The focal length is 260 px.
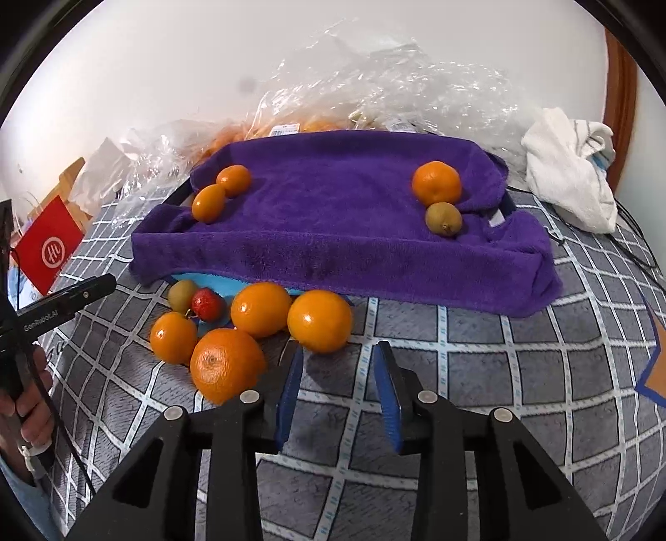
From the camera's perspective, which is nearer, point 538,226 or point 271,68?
point 538,226

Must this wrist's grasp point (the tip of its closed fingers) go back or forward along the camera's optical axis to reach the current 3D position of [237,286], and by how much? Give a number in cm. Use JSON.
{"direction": "forward", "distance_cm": 4.0}

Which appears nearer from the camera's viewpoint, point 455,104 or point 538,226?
point 538,226

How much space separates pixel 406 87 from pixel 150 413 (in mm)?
468

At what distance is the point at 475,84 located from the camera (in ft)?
0.81

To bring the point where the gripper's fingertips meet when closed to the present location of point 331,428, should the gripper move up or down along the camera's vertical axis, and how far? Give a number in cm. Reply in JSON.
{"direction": "down", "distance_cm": 3.2}

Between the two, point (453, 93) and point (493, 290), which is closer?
point (493, 290)

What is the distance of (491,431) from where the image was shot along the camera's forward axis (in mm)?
55

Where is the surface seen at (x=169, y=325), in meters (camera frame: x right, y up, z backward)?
(-0.100, -0.025, -0.127)

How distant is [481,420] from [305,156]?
0.32 m

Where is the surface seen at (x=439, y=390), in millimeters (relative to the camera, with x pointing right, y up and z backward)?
(51, -54, -114)

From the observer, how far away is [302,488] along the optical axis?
8.7 centimetres

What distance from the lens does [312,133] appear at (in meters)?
0.28

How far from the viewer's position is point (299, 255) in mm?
150

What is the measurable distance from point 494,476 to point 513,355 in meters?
0.10

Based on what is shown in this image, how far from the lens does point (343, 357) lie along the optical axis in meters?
0.13

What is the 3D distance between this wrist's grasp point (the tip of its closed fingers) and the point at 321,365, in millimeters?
12

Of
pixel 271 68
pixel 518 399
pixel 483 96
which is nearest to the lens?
pixel 518 399

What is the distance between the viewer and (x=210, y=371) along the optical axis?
4.17 inches

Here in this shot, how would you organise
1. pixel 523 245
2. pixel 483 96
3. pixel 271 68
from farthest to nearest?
pixel 271 68, pixel 483 96, pixel 523 245

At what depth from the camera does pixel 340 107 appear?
33.7 centimetres

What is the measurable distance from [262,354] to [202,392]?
3.9cm

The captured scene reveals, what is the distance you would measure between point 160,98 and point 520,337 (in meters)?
0.73

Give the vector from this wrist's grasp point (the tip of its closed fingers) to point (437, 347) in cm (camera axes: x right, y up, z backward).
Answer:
(5.4, 0.1, -0.2)

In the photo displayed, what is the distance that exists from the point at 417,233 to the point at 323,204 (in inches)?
3.49

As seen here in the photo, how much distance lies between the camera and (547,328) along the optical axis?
123 mm

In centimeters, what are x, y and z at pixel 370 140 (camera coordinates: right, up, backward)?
(3.8, 16.9, -26.8)
